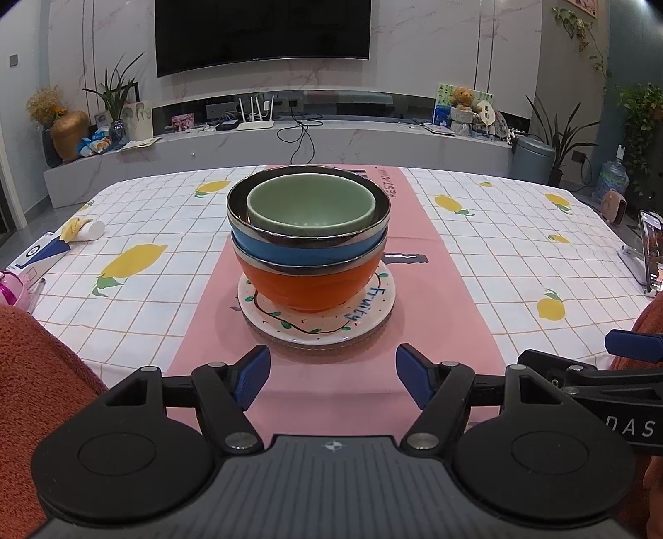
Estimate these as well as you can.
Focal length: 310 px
- Compute the depth of the point at (124, 392) in camera coordinates.
- roughly 72 millimetres
- Say how much deeper the point at (581, 137) sits than the counter at (497, 257).
- roughly 1145 millimetres
- What distance is the point at (208, 47) from the camera at?
- roughly 1193 millimetres
- Can you tell me which is farther away, the point at (101, 170) or the point at (215, 298)?
- the point at (101, 170)
- How far away from the viewer does the point at (541, 72) sit?
- roughly 1319 millimetres
